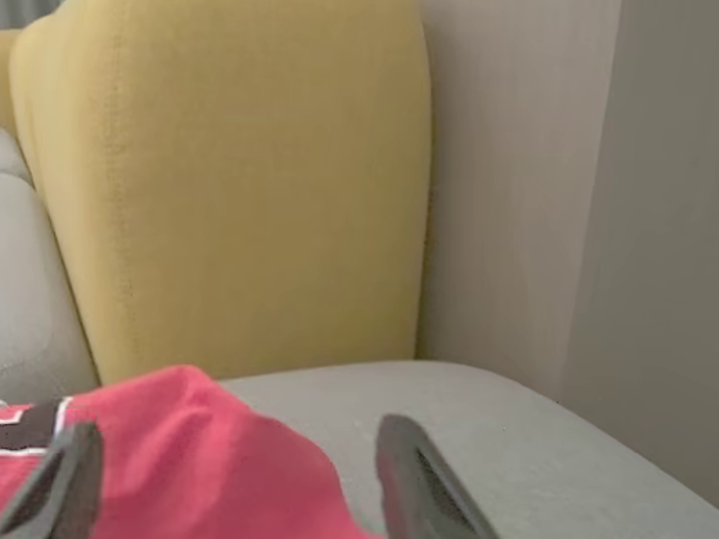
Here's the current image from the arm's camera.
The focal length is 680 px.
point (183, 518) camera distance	0.26m
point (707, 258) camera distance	0.60m
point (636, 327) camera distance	0.58m
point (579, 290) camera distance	0.55m
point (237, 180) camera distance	0.56m
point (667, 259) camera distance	0.58m
